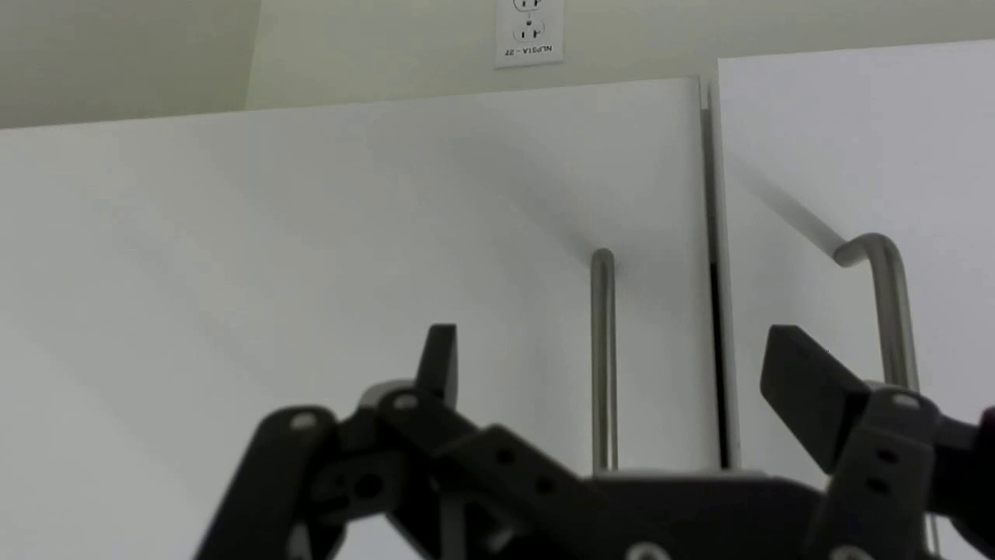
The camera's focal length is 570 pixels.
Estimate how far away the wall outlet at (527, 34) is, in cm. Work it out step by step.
True size ≈ 7.3 cm
Endpoints: (496, 34), (563, 34)
Size in the image = 563 - 496 = 67 px
Distance = focal length · true size / size in the image = 570 · 7.3 / 67 = 62.1 cm
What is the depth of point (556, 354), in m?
0.21
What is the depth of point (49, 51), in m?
0.44
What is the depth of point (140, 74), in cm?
52.6
